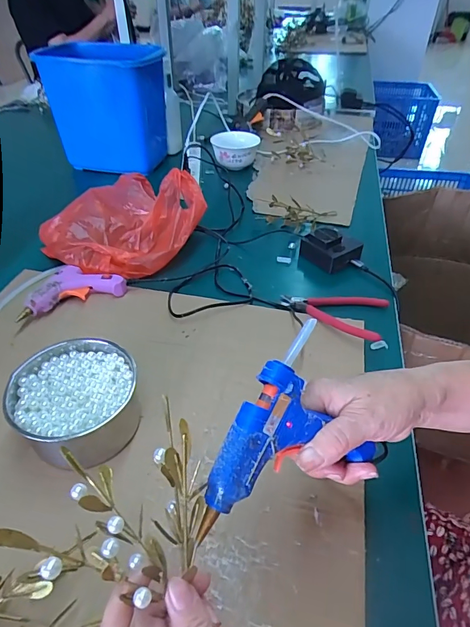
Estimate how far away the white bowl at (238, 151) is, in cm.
96.1
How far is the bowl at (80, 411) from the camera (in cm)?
40.5
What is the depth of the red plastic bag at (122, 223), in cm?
65.7
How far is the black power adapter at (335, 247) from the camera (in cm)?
64.9
